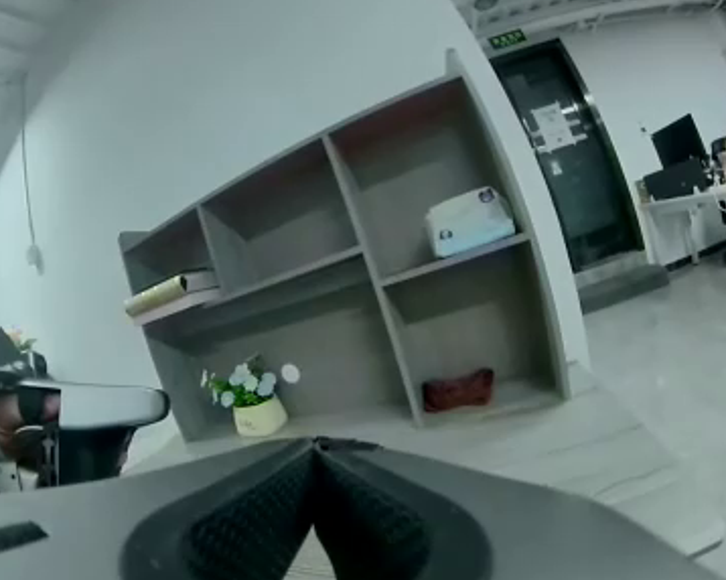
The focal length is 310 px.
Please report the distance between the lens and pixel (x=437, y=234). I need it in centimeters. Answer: Roughly 51.2 centimeters.
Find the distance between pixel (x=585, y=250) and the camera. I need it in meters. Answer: It's 2.820 meters away.
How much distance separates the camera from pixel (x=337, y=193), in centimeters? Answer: The camera is 64.7 centimeters from pixel (x=337, y=193).
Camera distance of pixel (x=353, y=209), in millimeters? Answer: About 507 millimeters.
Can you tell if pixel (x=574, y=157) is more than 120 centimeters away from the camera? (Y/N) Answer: Y
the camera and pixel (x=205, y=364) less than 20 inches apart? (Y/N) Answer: N
